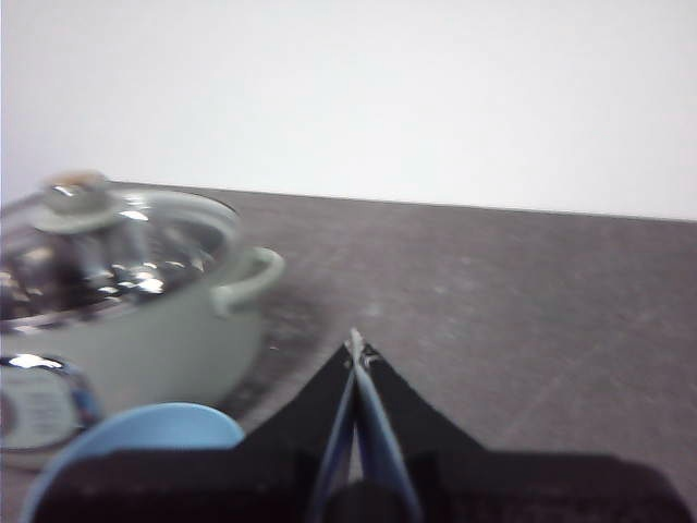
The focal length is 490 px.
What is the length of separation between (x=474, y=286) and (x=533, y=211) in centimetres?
25.1

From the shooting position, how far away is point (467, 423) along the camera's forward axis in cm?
38.6

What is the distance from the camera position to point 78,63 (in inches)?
35.52

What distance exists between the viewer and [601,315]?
504mm

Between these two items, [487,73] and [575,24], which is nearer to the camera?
[575,24]

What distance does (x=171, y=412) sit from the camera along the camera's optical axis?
0.336 metres

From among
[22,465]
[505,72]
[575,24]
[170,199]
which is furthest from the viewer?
[505,72]

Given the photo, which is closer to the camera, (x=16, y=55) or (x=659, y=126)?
(x=659, y=126)

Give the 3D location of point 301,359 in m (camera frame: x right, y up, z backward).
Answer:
(-0.053, -0.094, -0.466)

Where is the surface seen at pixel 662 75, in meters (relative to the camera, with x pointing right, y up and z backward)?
(0.388, 0.234, -0.625)

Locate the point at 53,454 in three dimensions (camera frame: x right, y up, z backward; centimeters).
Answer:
(-19.9, -12.8, -32.3)

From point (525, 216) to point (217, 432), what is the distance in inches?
22.30

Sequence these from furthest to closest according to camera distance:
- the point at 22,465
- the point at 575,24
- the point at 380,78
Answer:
the point at 380,78, the point at 575,24, the point at 22,465

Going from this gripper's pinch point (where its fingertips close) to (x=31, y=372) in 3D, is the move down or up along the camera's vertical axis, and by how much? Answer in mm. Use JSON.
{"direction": "down", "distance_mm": 41}

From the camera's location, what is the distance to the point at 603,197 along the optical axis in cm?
72.1

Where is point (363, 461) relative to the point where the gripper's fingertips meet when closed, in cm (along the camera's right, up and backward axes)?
(0.2, -2.1, 2.0)

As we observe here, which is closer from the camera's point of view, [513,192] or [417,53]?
[417,53]

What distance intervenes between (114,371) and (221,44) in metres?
0.647

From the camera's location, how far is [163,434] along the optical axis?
1.109ft

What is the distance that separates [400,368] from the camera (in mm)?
448

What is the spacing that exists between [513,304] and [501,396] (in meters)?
0.145

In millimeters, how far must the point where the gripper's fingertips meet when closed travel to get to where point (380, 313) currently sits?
398

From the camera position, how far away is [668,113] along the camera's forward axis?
643 millimetres

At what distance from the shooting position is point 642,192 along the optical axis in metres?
0.701

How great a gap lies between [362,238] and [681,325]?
0.392 metres

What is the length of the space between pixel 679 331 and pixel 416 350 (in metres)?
0.253

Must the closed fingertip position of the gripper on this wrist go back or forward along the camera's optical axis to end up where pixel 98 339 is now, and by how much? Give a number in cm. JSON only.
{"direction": "forward", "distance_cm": 17.1}
